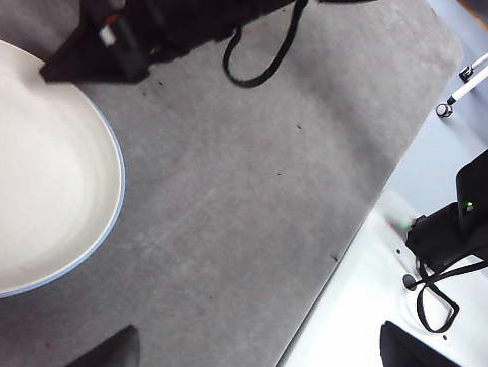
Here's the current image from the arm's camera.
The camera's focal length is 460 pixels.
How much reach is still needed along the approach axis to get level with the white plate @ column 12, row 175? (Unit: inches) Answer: 8.5 inches ahead.
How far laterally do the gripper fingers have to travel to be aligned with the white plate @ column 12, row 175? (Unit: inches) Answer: It's 7.1 inches to the left.
